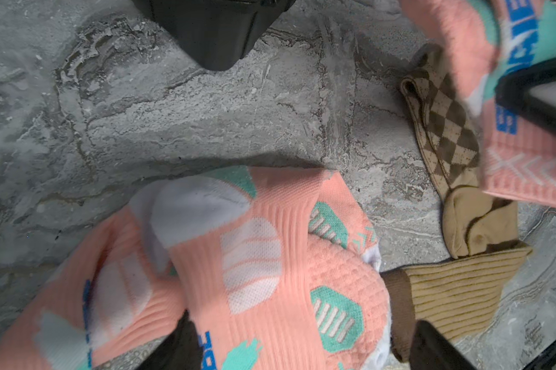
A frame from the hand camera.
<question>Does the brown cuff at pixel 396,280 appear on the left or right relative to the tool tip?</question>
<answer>right</answer>
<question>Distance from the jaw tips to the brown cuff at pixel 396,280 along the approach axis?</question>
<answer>13 cm</answer>
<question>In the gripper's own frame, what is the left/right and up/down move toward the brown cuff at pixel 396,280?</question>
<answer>8 cm to the right and 10 cm down</answer>
